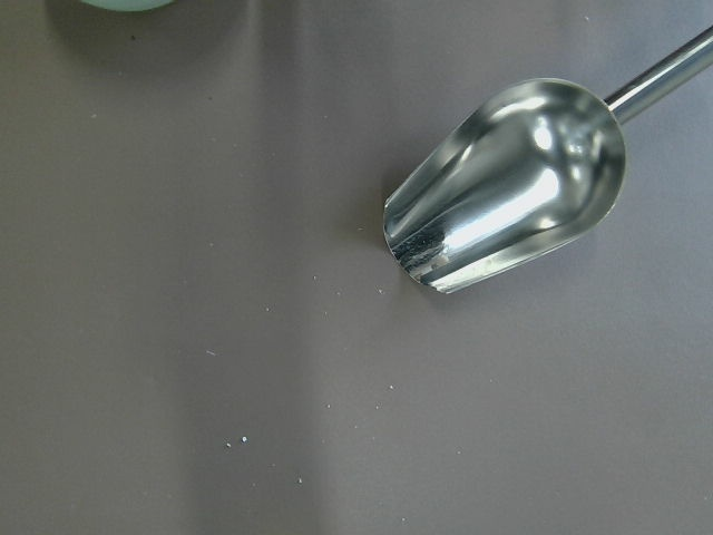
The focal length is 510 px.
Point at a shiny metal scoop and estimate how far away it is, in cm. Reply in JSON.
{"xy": [528, 173], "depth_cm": 31.2}
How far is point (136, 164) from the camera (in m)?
0.342
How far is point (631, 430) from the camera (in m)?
0.338
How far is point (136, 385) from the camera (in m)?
0.341
